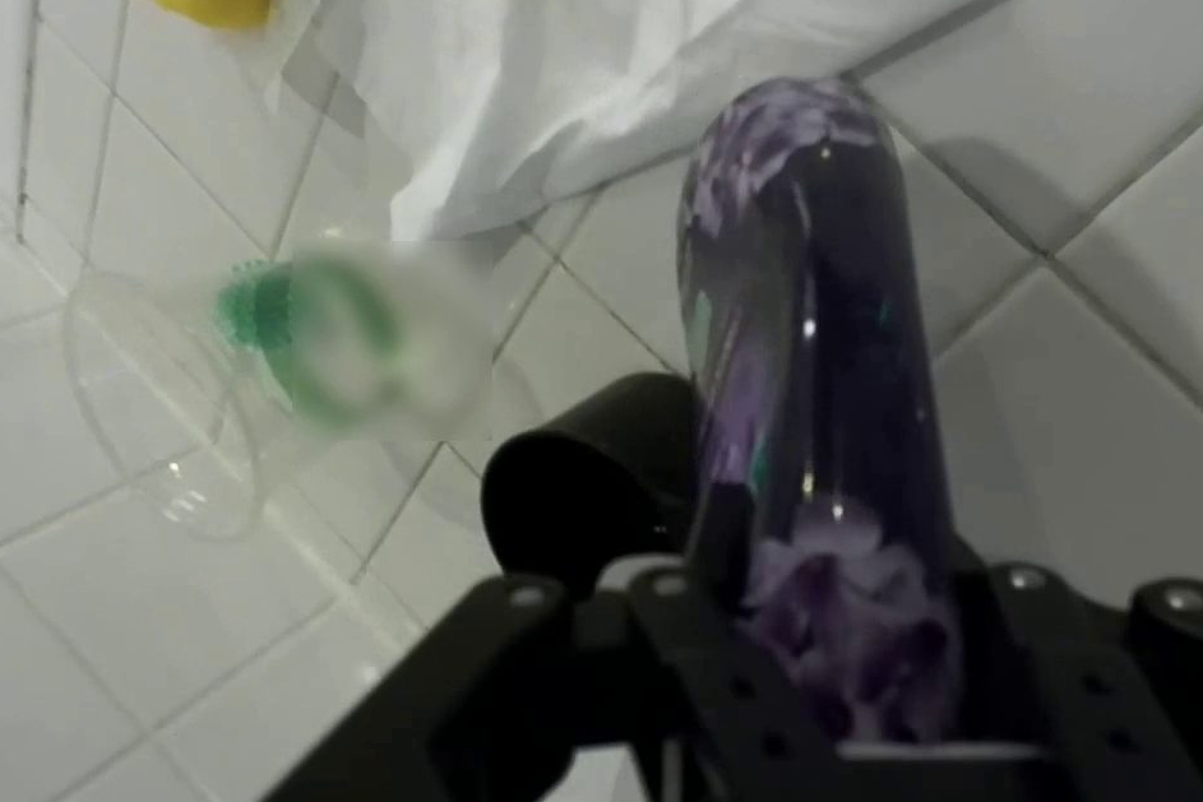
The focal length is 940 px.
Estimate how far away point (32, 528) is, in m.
0.44
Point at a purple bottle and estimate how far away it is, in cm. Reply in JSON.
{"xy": [820, 449], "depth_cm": 13.8}
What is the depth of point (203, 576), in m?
0.47
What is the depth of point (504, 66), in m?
0.29
